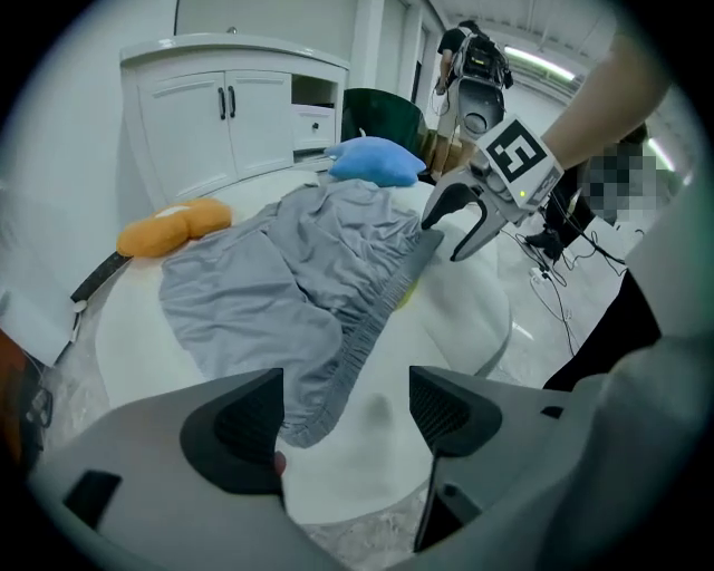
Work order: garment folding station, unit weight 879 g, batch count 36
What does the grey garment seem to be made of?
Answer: Soft woven fabric
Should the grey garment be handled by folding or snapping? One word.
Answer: Folding
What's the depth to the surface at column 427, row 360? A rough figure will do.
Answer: 170 millimetres
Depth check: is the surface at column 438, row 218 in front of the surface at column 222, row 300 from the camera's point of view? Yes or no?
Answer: no
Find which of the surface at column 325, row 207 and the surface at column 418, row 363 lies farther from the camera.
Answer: the surface at column 325, row 207
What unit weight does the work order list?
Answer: The work order lists a unit weight of 879 g.
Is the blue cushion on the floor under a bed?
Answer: No, the blue cushion is resting out in the open near the cabinet.
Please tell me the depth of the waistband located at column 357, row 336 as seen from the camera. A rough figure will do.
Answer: 169 millimetres
